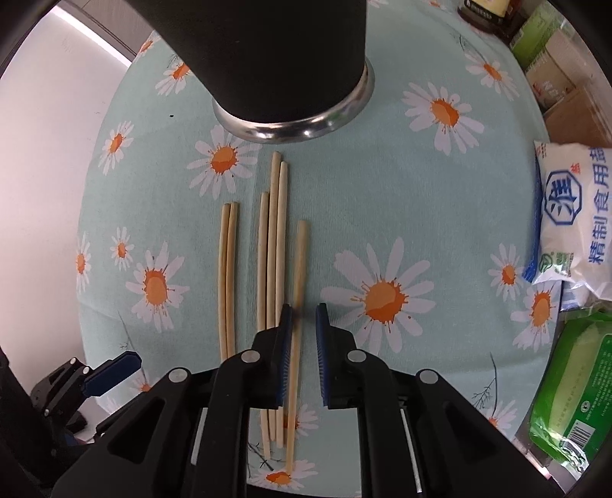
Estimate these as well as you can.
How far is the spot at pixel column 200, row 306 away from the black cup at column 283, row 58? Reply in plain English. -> The distance is about 14.7 centimeters.
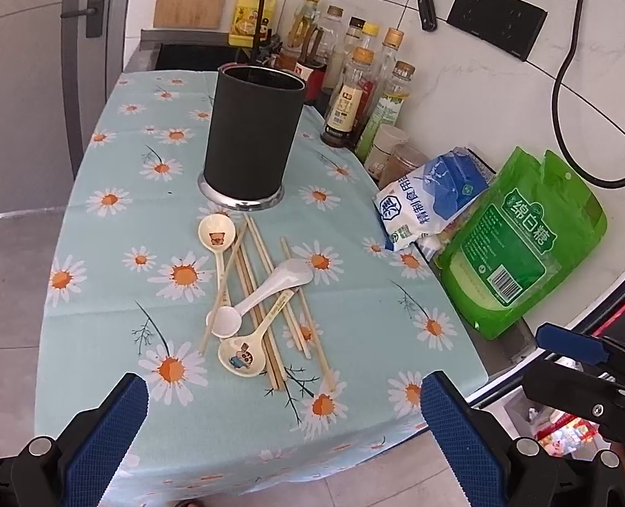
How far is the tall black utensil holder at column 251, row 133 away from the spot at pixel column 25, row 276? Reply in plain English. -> The distance is about 144.3 centimeters.
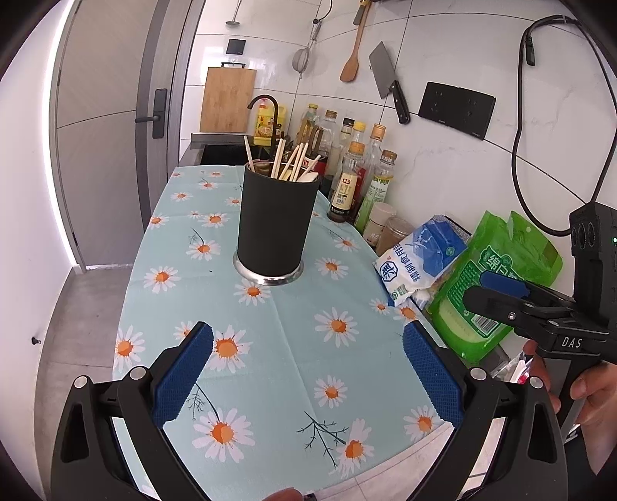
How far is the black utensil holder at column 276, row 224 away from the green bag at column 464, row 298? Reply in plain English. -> The distance is about 24.0 centimeters.
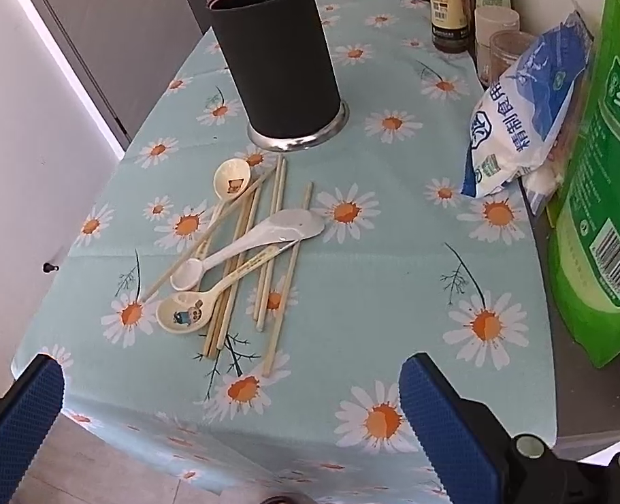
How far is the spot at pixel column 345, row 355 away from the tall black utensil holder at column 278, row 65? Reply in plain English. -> The distance is about 26.5 centimeters.
